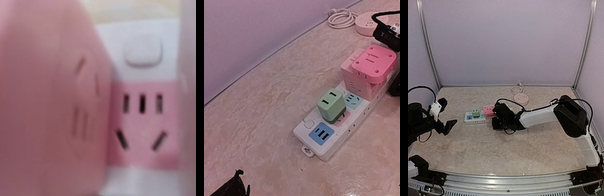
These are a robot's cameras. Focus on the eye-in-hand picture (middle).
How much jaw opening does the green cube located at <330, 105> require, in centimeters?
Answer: 4.8 cm or so.
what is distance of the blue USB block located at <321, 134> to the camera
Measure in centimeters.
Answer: It's 30.2 cm away.
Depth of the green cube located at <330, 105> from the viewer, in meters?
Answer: Maybe 0.280 m.
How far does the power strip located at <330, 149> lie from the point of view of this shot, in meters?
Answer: Looks like 0.288 m.
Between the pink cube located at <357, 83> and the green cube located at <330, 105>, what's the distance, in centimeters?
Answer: I'd say 6.0 cm.
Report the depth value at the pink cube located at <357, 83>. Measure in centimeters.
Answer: That's 29.9 cm.
